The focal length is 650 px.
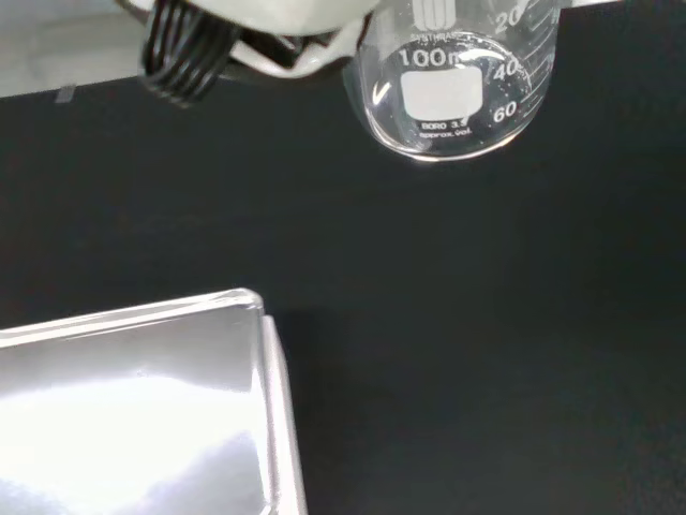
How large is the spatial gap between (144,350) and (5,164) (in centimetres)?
33.5

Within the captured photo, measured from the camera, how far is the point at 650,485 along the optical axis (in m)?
0.353

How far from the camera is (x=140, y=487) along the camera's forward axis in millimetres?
328

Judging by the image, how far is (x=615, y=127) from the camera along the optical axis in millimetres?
583

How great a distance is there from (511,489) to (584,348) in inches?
4.31

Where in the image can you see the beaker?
[450, 81]

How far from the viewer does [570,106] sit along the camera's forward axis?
613 mm

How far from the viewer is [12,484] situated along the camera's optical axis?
336 millimetres

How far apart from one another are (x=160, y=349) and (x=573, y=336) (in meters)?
0.259

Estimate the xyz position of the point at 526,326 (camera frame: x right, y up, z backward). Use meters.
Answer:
(0.119, -0.045, -0.433)

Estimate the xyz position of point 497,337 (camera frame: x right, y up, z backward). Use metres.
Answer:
(0.099, -0.052, -0.428)

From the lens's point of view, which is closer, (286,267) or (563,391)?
(563,391)

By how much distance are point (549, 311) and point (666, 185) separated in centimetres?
17.0

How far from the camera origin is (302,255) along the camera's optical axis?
0.498m

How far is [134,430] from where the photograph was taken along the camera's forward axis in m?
0.352

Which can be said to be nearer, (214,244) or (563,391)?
(563,391)

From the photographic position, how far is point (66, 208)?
0.562 metres
